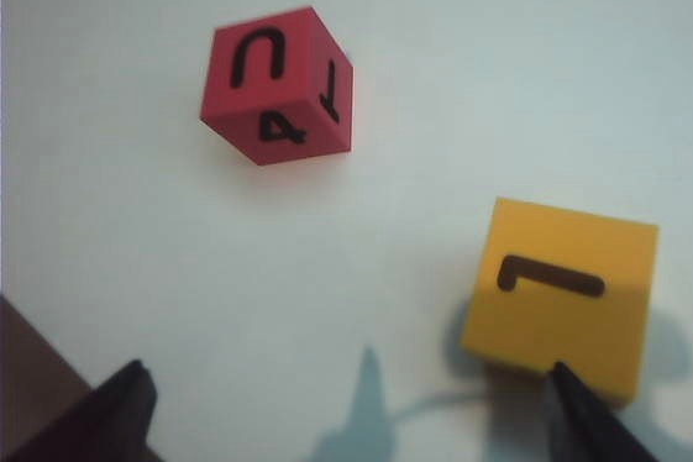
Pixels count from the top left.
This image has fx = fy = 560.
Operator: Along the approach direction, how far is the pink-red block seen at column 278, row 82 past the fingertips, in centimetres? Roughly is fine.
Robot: 16
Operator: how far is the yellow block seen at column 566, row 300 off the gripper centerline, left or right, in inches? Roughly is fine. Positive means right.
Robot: 2
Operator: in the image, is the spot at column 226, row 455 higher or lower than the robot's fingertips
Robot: lower
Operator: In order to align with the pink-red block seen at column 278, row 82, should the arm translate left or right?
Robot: left
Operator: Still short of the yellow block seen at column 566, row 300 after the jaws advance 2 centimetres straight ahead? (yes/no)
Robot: yes
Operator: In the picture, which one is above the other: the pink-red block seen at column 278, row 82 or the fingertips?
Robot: the pink-red block seen at column 278, row 82
